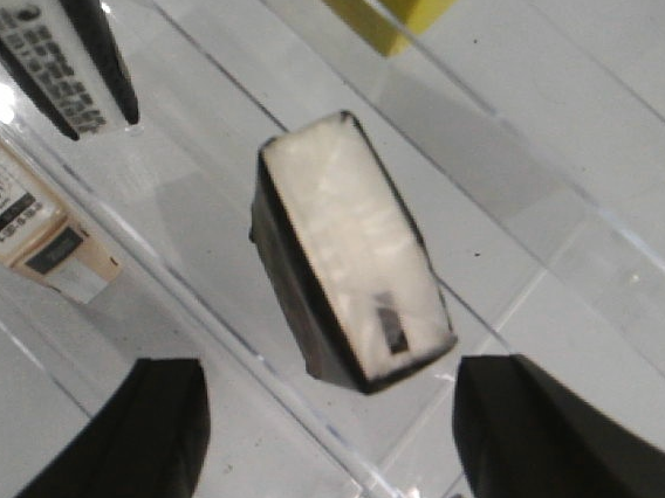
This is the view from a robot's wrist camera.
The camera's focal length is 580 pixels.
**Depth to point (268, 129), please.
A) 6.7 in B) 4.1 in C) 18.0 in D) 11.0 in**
D) 11.0 in

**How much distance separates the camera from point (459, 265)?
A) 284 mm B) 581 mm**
A) 284 mm

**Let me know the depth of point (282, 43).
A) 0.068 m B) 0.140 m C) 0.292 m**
C) 0.292 m

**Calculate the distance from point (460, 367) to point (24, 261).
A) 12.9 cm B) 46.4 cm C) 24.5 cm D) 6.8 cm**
A) 12.9 cm

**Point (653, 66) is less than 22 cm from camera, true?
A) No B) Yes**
A) No

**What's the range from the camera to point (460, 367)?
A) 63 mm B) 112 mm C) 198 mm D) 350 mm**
B) 112 mm

